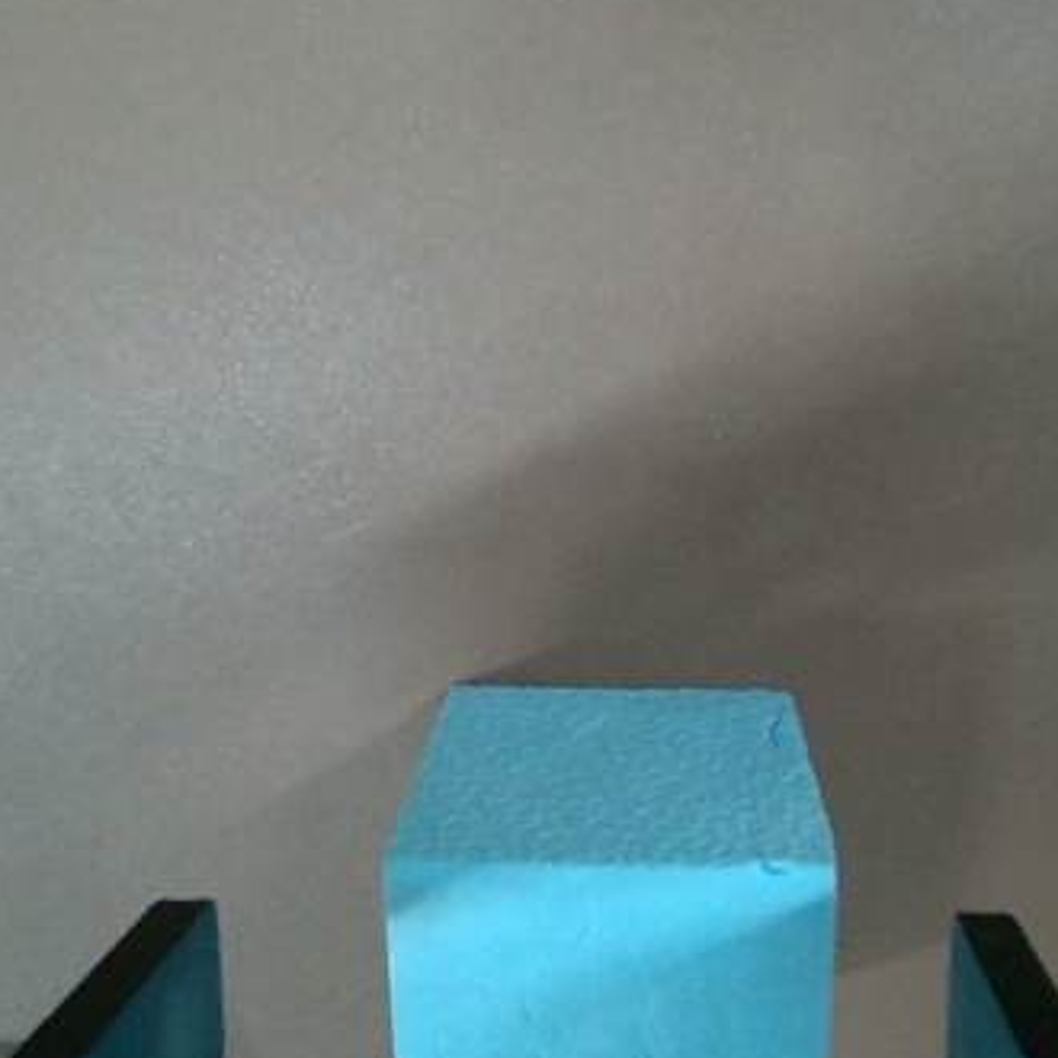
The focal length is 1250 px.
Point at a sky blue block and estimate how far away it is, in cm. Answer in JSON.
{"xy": [607, 876], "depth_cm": 15.8}
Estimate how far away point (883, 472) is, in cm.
20.3
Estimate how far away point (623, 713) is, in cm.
20.3
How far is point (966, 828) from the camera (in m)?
0.219
